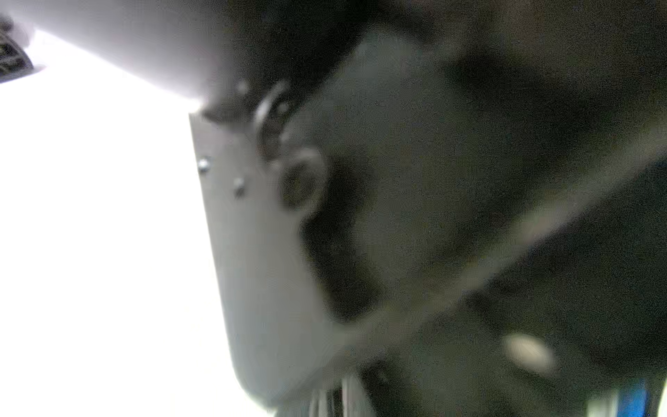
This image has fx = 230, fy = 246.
* **the spot at pixel (371,366) depth estimate:** 64mm.
* **the spot at pixel (370,366) depth estimate:** 67mm.
* **the spot at pixel (309,323) z-depth:** 34mm.
